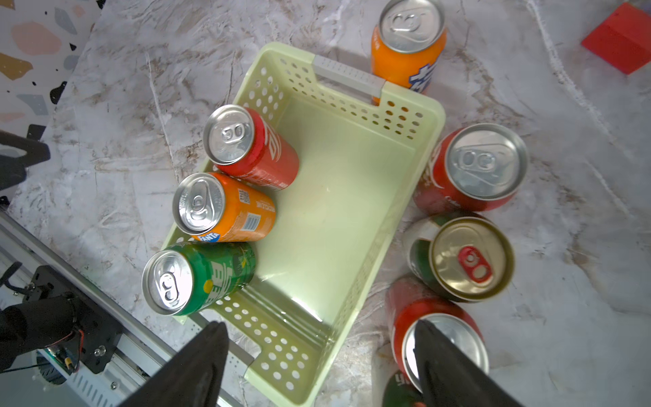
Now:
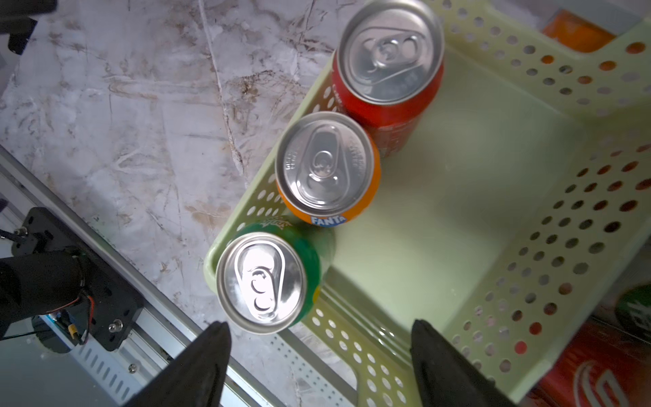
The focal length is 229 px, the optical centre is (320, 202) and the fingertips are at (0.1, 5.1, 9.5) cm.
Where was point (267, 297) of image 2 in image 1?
[172, 291]
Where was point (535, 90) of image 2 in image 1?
[374, 128]
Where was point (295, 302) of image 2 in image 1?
[188, 291]
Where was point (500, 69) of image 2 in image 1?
[349, 117]
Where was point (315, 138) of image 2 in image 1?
[194, 188]
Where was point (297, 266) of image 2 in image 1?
[188, 267]
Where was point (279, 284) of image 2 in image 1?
[179, 281]
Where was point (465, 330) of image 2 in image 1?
[350, 305]
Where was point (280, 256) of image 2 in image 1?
[179, 263]
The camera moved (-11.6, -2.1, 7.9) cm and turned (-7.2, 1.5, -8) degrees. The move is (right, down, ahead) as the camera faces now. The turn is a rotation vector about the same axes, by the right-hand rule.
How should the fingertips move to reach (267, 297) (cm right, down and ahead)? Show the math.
Match in image 1: (172, 291)
Lens distortion: small
Corrected for the turn = (172, 291) rotated by (7.2, -1.5, 8) degrees = (160, 239)
Disparity in x = 160 - 267 = -107 px
Pixels from centre = 160 - 320 = -160 px
Depth = (focal length · move right - pixels from centre · move ahead) / disparity = (229 · (-11.6) - (-160) · 7.9) / (-107) = (-2656.4 - (-1264)) / (-107) = -1392.4 / (-107) = 13.0 cm
Right of the camera ≈ -3.1 cm
Down from the camera ≈ 5.1 cm
From the fingertips = (right, down, depth) - fingertips = (-3.1, 5.1, 13.0) - (0.1, 5.1, 9.5) = (-3.2, 0.0, 3.5) cm
Between the fingers? no
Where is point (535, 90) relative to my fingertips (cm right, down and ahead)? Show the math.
Match in image 1: (374, 128)
Lens distortion: small
Corrected for the turn = (374, 128) rotated by (7.2, -1.5, 8) degrees = (382, 104)
Disparity in x = 382 - 535 = -153 px
Pixels from centre = 382 - 320 = 62 px
Depth = (focal length · move right - pixels from centre · move ahead) / disparity = (229 · (-11.6) - 62 · 7.9) / (-153) = (-2656.4 - 489.8) / (-153) = -3146.2 / (-153) = 20.6 cm
Right of the camera ≈ 19.4 cm
Down from the camera ≈ -9.4 cm
From the fingertips = (right, down, depth) - fingertips = (19.4, -9.4, 20.6) - (0.1, 5.1, 9.5) = (19.3, -14.5, 11.1) cm
Between the fingers? no
